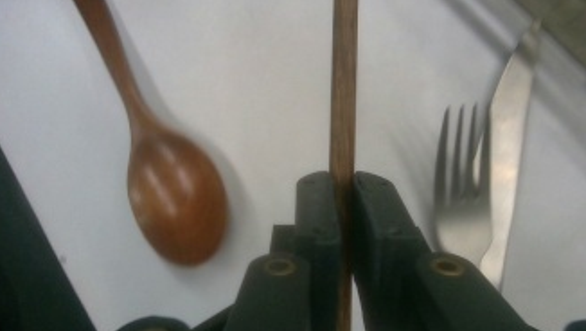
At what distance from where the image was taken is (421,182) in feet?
0.57

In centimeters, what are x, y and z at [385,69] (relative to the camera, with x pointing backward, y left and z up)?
(-18.7, -4.5, 4.6)

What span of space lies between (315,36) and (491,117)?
0.301ft

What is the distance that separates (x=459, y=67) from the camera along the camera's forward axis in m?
0.18

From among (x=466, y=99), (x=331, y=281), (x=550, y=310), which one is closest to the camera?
(x=331, y=281)

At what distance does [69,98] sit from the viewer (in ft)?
0.67

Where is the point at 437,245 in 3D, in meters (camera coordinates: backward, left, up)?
(-0.166, -0.063, -0.035)

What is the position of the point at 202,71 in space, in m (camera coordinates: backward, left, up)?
(-0.199, 0.045, 0.047)

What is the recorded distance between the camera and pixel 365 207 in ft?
0.26

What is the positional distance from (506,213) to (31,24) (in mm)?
258

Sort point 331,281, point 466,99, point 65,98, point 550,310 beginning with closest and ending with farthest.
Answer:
1. point 331,281
2. point 550,310
3. point 466,99
4. point 65,98

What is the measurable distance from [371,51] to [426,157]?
0.06m

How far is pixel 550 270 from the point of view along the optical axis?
0.520 feet

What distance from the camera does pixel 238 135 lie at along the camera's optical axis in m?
0.19

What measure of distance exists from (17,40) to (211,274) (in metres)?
0.17

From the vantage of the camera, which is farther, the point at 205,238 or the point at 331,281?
the point at 205,238

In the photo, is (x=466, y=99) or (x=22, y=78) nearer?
(x=466, y=99)

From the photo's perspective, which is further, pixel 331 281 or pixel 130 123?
pixel 130 123

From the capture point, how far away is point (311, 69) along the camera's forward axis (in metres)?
0.19

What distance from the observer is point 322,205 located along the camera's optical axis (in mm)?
81

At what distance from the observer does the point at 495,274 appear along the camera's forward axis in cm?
15.6
